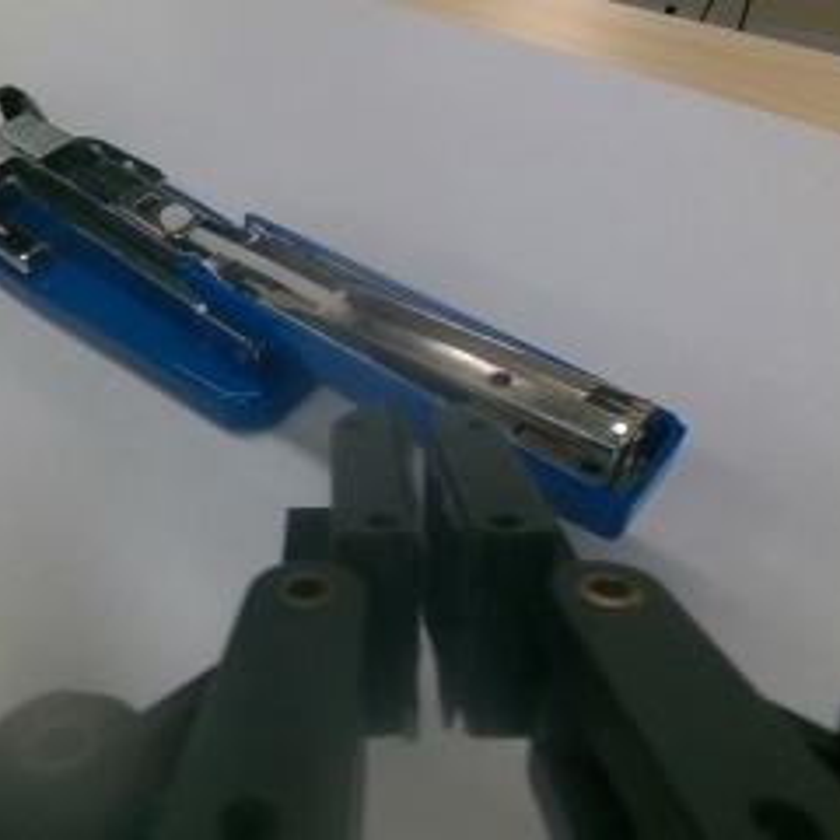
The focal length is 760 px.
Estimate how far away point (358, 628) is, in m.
0.063
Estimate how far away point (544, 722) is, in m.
0.071
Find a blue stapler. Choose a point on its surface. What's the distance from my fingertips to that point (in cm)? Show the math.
Where the fingertips would meet: at (402, 463), depth ≈ 11.2 cm
Blue stapler: at (225, 306), depth ≈ 17.5 cm
Ahead = object depth − fingertip depth = 17.5 − 11.2 = 6.3 cm
Right of the fingertips ≈ -3.6 cm
Down from the fingertips ≈ -3.2 cm
Distance = √(ahead² + right² + down²) = √(6.3² + (-3.6)² + (-3.2)²) = 7.9 cm
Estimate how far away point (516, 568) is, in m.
0.073
